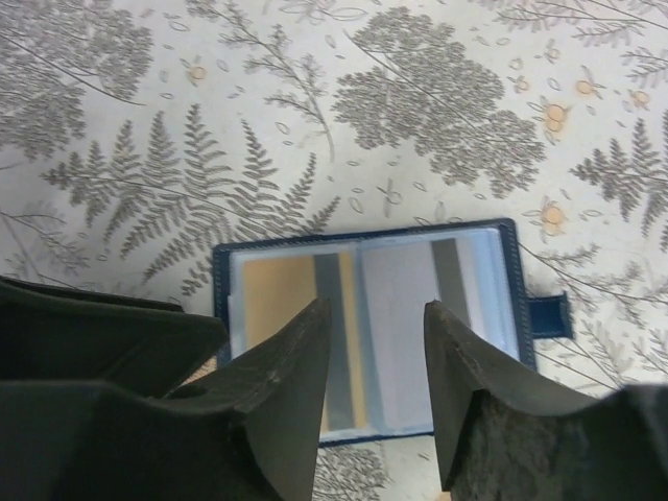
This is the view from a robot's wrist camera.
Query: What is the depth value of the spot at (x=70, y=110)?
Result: 10.3 in
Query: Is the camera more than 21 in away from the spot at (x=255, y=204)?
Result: no
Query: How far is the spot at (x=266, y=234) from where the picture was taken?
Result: 9.5 in
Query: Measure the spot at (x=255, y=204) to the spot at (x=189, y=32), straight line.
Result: 4.3 in
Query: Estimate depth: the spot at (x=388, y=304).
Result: 8.8 in
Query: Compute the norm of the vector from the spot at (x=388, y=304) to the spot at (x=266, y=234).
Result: 2.9 in
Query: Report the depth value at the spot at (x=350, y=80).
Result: 10.0 in
